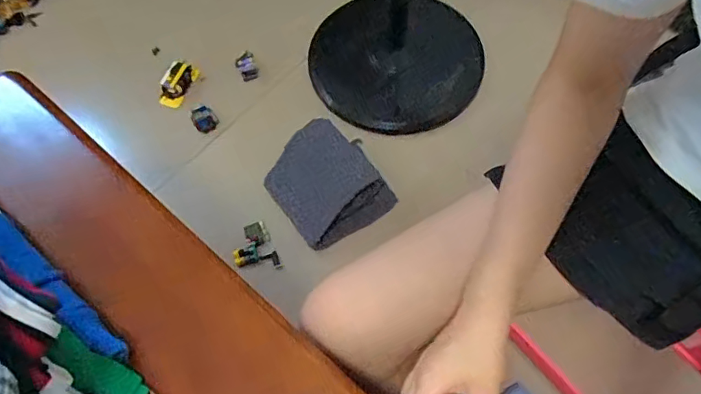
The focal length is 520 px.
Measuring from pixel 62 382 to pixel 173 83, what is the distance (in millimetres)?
814

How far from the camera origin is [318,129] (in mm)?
1002

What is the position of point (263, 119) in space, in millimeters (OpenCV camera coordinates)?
(-189, -168, 1120)

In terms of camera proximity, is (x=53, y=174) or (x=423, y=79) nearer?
(x=53, y=174)

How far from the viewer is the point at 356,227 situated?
39.10 inches

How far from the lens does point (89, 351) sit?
0.415 meters

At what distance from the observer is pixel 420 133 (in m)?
1.106

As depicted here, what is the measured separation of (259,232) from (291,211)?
0.293 feet

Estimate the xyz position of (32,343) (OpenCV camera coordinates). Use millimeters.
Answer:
(-230, 106, 375)

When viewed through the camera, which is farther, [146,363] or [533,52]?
[533,52]

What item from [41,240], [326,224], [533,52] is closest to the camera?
[41,240]

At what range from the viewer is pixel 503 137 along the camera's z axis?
1181 mm

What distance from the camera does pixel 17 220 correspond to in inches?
19.25

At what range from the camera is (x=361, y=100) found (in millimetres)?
1118

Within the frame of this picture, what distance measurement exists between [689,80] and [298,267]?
73.6 cm

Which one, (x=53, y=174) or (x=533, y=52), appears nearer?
(x=53, y=174)

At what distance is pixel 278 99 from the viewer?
112.8 centimetres

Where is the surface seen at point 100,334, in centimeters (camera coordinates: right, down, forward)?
(-20.4, 11.2, 42.2)

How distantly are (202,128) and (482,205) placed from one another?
0.765 meters

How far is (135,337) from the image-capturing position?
1.461ft

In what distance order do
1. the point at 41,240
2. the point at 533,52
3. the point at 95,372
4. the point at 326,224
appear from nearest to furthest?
the point at 95,372 < the point at 41,240 < the point at 326,224 < the point at 533,52

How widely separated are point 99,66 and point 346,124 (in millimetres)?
587

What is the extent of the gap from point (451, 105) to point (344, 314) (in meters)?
0.743
